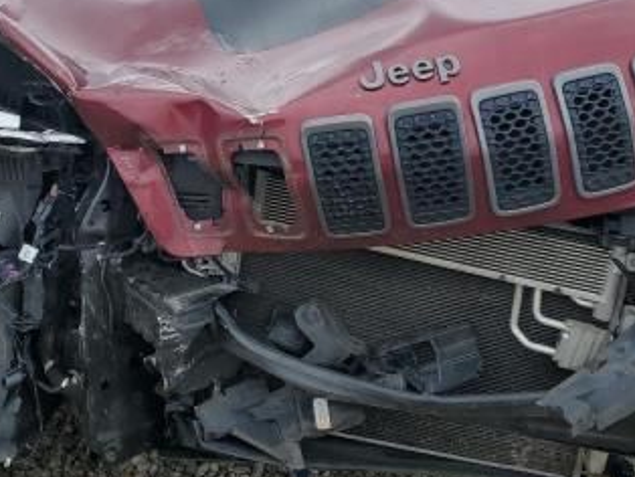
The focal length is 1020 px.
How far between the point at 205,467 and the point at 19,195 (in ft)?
3.18

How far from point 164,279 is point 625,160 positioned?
3.09 ft

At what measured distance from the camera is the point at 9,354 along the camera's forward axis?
2.32 meters

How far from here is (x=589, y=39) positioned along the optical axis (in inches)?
74.3

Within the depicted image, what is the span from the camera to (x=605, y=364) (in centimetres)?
198

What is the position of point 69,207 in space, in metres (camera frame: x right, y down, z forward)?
(-0.54, -0.07, 2.25)

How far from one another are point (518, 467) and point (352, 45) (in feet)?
3.50

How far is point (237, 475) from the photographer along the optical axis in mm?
2797

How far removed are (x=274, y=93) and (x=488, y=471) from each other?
1.02 meters

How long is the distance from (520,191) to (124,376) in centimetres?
97

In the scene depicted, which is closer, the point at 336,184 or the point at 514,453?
the point at 336,184

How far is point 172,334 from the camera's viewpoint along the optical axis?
6.83 ft

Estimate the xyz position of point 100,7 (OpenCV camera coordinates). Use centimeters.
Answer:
(-44, -47, 203)

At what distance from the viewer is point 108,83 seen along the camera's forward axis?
6.30ft

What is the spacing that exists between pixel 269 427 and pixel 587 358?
0.68 m

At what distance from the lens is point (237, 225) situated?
195cm

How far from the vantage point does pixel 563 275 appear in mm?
2068

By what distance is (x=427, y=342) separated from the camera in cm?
218

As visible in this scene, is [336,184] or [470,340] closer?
[336,184]

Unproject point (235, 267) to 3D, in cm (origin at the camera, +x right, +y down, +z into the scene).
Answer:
(-17, 6, 214)
